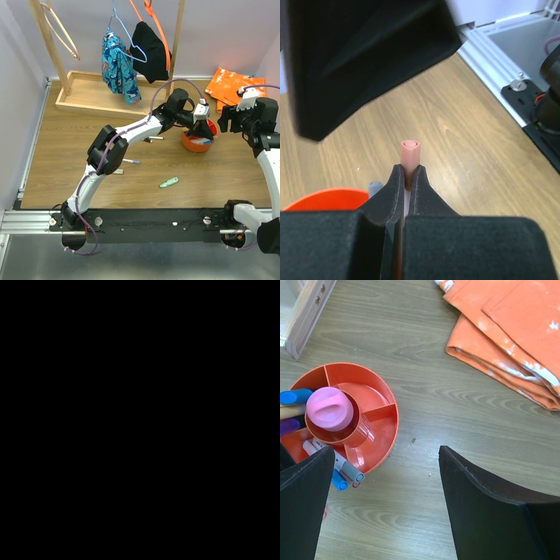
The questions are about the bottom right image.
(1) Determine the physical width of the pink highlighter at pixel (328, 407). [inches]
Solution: About 1.8 in.
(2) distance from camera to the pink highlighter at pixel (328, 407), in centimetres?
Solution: Maybe 21.7 cm.
